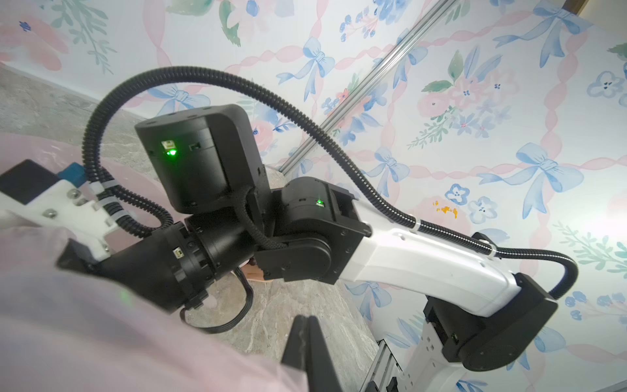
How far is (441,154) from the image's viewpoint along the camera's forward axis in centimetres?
71.2

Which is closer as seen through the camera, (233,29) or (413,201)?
(233,29)

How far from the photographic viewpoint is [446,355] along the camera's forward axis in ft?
0.896

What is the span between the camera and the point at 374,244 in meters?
0.174

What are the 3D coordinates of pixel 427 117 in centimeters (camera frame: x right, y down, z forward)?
(40.4, -26.4, 74.6)

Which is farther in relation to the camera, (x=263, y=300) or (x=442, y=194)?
(x=442, y=194)

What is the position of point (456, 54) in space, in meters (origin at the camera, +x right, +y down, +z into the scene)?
(0.485, -0.447, 0.720)

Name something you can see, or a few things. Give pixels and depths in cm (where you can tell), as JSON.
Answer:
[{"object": "pink bag", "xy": [101, 339]}, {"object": "stone table", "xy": [289, 305], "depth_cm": 49.8}]

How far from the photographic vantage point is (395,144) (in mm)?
794

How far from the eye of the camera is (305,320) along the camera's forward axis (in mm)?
88

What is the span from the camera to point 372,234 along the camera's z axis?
0.174 m

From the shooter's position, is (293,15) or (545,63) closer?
(293,15)

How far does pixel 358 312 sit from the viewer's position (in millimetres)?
740

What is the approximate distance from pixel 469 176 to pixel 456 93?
25.9 cm

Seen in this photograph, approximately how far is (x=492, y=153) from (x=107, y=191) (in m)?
0.844

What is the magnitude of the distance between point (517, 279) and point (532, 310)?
0.090 feet

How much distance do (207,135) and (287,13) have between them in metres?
0.558

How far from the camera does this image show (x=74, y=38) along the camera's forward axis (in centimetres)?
37.9
